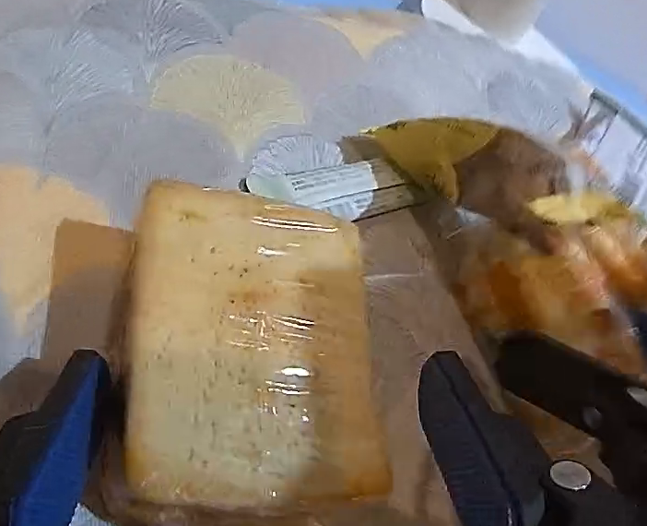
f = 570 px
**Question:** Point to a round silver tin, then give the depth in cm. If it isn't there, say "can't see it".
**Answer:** can't see it

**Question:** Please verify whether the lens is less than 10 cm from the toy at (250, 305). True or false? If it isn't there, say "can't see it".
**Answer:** can't see it

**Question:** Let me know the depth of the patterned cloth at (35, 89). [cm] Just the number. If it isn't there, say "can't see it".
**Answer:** 16.3

